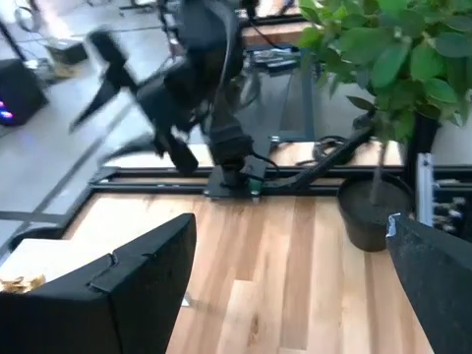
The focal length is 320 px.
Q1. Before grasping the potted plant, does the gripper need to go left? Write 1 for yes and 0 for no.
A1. 0

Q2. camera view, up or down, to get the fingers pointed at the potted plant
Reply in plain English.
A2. Needs to go up.

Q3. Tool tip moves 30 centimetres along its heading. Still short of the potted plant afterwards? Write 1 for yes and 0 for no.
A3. 0

